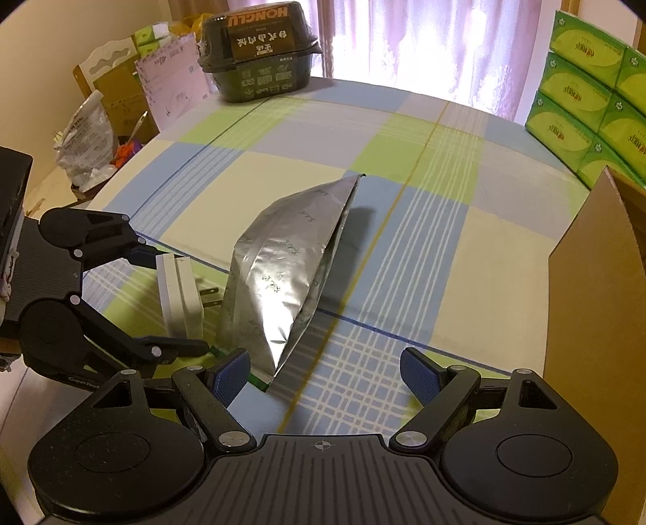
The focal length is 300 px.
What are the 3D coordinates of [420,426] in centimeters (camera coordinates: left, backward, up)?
(-2.3, -6.1, -3.4)

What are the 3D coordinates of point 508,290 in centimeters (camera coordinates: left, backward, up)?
(-17.3, -24.2, -1.0)

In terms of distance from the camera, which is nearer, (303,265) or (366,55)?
(303,265)

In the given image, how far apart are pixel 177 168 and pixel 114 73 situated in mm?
877

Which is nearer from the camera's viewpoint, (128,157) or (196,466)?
(196,466)

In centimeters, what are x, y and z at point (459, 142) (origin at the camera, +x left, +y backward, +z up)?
(-19.7, -36.9, 19.6)

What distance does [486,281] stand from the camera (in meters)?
0.248

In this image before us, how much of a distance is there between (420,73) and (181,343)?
1431mm

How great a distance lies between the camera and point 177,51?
0.843m

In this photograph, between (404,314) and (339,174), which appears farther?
(339,174)

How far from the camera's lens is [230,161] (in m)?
0.366

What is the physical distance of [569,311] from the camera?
18.4 centimetres

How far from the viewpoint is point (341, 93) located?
1.520 feet

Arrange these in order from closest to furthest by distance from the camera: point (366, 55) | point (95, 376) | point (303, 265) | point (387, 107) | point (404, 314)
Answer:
point (95, 376)
point (303, 265)
point (404, 314)
point (387, 107)
point (366, 55)

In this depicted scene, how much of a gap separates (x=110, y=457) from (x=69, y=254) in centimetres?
17.8

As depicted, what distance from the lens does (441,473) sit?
0.046 metres

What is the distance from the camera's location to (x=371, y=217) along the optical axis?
0.973 feet

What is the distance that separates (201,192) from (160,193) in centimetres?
6.6

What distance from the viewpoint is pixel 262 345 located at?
7.34 inches

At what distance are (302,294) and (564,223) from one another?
1.099ft

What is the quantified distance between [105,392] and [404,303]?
0.221 metres

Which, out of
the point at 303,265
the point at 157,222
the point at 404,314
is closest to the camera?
the point at 303,265

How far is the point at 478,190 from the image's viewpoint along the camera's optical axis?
1.027 ft
